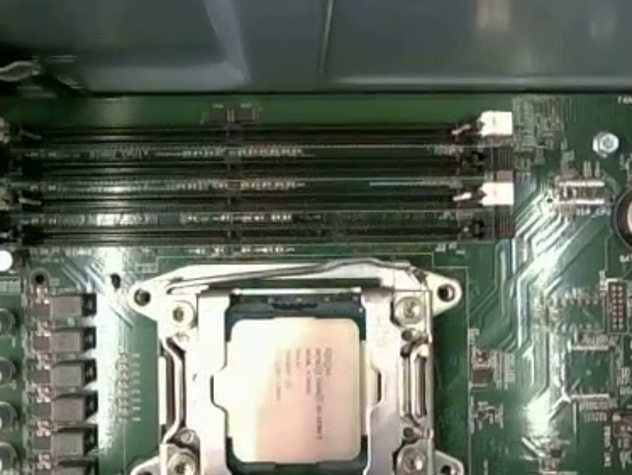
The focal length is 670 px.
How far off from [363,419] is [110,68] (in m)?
0.129

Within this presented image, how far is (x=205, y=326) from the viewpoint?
20.0 centimetres

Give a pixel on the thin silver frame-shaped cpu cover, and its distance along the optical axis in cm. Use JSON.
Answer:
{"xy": [410, 377], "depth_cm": 20.2}

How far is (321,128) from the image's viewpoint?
207 millimetres

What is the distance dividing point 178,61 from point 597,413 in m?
0.167

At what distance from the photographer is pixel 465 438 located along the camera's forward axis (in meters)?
0.208

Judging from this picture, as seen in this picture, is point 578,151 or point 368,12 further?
point 578,151

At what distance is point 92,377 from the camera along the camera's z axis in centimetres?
20.5

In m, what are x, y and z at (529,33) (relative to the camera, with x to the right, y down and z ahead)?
(0.053, -0.051, 0.166)

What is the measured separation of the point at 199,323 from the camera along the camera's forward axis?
0.659 ft

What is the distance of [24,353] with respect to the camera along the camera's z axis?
20.6 cm

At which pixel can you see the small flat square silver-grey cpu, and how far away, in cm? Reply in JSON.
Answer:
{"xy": [297, 384], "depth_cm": 19.9}

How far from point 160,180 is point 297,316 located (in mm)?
59

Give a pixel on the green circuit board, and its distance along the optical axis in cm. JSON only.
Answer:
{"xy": [576, 329], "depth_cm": 21.0}

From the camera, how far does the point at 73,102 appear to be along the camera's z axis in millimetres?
209

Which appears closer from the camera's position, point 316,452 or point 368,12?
point 368,12

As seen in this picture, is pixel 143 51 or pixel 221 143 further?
pixel 221 143

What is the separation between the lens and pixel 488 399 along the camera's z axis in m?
0.208

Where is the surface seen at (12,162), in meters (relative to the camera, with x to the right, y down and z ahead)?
(-0.088, -0.022, 0.195)

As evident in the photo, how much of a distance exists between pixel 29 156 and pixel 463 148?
0.433ft
